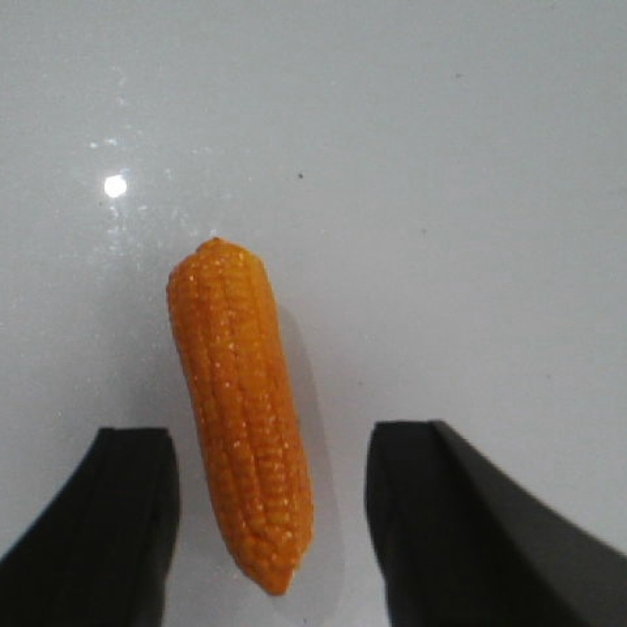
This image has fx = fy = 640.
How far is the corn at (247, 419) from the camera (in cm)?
24.5
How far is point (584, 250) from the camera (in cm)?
29.5
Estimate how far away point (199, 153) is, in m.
0.325
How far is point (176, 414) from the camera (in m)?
0.288
